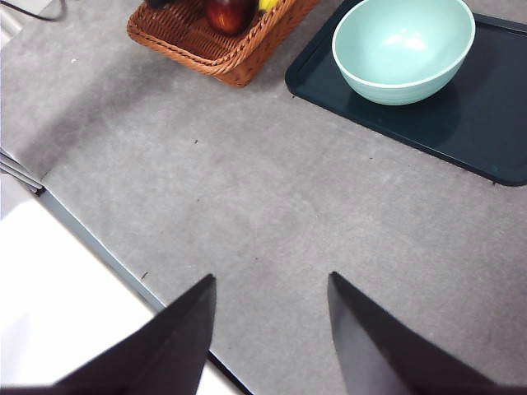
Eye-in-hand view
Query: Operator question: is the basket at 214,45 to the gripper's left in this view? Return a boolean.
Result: true
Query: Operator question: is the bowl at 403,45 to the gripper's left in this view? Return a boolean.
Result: false
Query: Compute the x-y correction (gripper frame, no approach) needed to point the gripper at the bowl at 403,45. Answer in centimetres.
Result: 13.8 cm right, then 7.8 cm up
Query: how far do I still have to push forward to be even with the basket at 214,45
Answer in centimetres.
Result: 41.4 cm
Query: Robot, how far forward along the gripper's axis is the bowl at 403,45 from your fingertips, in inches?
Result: 12.3 in
